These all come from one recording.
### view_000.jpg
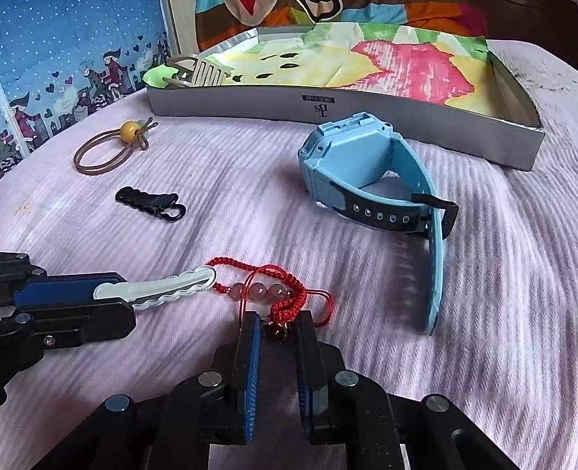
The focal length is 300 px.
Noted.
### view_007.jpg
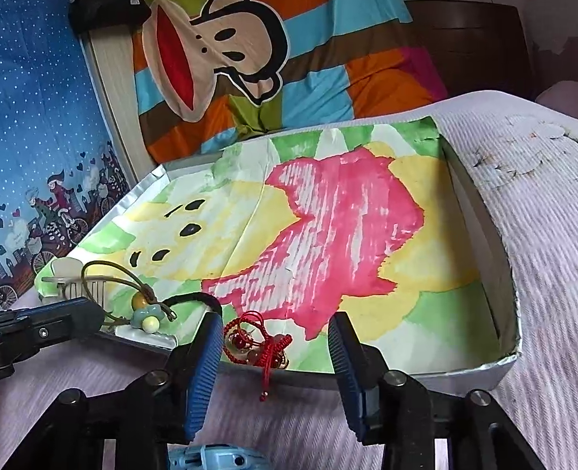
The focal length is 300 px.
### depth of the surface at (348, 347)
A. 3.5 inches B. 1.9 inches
A. 3.5 inches

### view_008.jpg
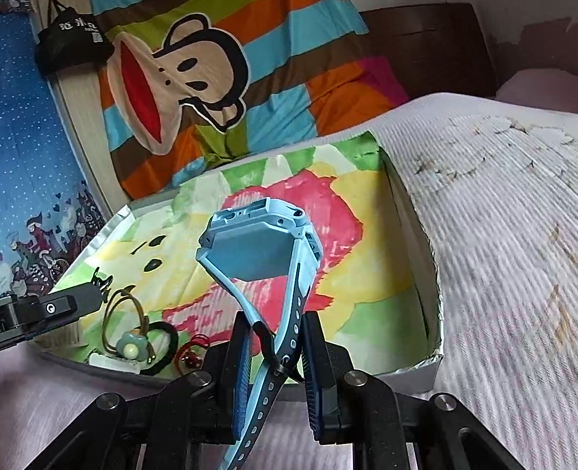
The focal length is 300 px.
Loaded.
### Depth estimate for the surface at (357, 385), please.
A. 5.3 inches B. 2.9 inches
B. 2.9 inches

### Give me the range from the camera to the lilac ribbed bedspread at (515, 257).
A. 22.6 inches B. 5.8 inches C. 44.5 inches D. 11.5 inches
B. 5.8 inches

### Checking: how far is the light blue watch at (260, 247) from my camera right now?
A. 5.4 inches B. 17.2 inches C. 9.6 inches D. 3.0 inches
A. 5.4 inches

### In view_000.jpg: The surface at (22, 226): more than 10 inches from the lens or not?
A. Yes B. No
B. No

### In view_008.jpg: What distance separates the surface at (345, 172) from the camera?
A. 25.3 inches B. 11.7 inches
B. 11.7 inches

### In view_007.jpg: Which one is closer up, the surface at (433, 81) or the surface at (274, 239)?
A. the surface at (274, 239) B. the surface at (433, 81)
A. the surface at (274, 239)

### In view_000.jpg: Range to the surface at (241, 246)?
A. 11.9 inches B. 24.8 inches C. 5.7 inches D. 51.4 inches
C. 5.7 inches

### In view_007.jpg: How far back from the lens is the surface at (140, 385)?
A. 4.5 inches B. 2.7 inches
B. 2.7 inches

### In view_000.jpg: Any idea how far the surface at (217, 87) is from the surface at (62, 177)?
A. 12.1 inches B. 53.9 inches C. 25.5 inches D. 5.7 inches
D. 5.7 inches

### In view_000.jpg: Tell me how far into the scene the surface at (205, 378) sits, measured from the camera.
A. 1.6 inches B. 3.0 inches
B. 3.0 inches

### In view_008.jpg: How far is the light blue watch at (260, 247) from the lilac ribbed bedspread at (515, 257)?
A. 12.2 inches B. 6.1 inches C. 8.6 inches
B. 6.1 inches

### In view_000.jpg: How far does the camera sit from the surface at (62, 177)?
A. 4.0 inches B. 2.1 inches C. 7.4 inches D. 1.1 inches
C. 7.4 inches

